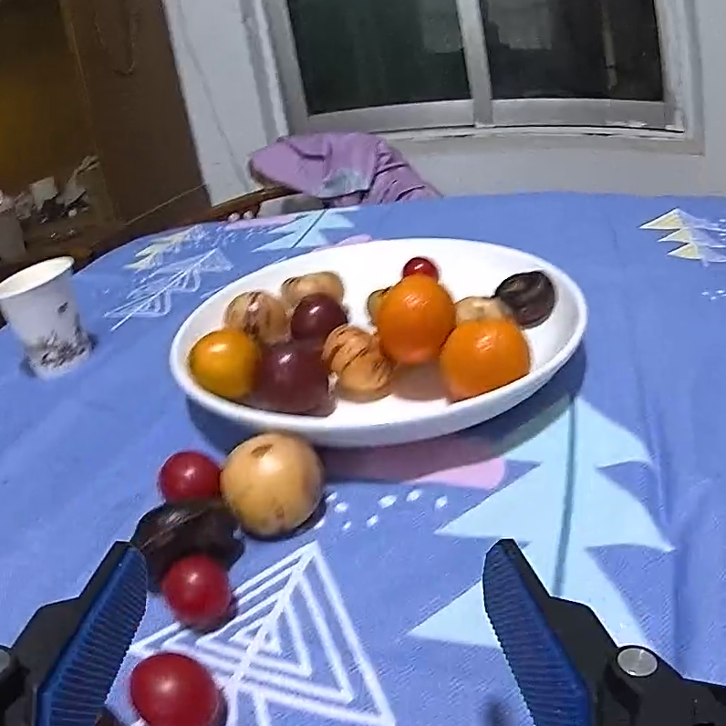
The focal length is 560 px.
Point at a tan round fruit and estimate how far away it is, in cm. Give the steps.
Location: (271, 482)
Opposite edges: (245, 441), (303, 524)
Size in pixels = sqrt((303 - 245)^2 + (524 - 441)^2) = 101 px
Physical size ≈ 4.4 cm
Distance from the camera = focal length * physical size / size in pixels = 560 * 4.4 / 101 = 24.4 cm
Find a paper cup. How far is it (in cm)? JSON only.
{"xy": [43, 316], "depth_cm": 40.5}
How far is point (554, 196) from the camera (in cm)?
59.1
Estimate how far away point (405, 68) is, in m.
1.353
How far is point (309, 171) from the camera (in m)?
1.186
